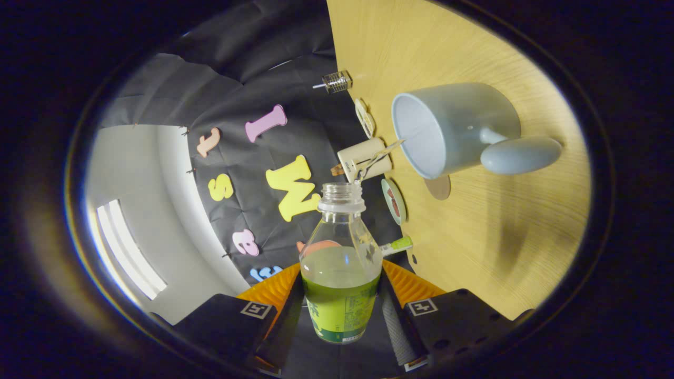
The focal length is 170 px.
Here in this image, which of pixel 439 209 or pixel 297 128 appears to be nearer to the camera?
pixel 439 209

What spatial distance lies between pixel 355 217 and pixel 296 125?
88.5 cm

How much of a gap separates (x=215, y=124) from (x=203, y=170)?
0.43 meters

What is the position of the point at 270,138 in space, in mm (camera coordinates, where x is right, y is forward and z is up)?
(-407, 870, 358)

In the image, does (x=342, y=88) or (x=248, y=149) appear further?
(x=248, y=149)

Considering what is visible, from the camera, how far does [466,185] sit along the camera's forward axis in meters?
0.21

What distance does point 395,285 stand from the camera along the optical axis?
89 millimetres

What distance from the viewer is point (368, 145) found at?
0.51 meters

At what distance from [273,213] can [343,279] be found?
97.5 centimetres

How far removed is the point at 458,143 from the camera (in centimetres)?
9.3

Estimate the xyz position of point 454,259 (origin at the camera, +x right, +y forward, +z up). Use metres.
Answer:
(0.262, 0.299, -0.176)

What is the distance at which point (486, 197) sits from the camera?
167 millimetres

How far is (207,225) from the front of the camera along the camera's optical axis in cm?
114.6

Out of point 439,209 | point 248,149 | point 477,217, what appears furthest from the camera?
point 248,149

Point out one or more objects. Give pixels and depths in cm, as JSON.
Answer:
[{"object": "round brown disc", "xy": [437, 187], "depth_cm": 32.1}, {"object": "cup", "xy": [453, 129], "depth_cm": 8.9}, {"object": "bottle", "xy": [342, 273], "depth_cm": 9.2}]

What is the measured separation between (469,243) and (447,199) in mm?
113

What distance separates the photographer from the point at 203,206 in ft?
3.50

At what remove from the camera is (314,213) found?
0.92m
